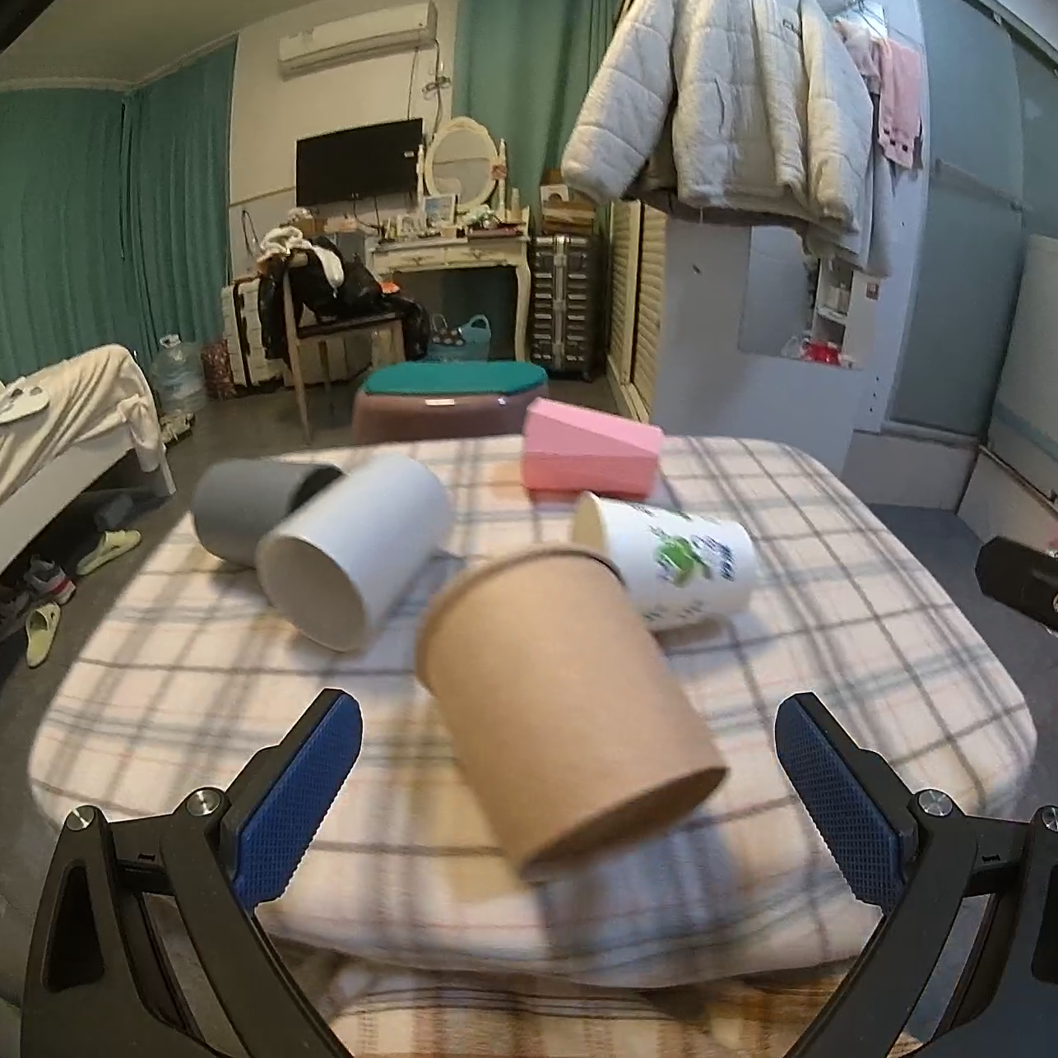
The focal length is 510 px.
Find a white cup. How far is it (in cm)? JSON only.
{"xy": [357, 557], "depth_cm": 21.5}
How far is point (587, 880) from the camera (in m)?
0.153
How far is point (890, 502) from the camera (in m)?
1.442
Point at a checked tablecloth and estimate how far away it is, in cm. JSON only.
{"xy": [833, 612], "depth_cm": 27.1}
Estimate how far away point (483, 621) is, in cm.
15.4
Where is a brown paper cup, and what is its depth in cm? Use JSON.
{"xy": [571, 696], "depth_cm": 13.3}
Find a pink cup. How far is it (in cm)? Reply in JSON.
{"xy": [587, 457], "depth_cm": 34.6}
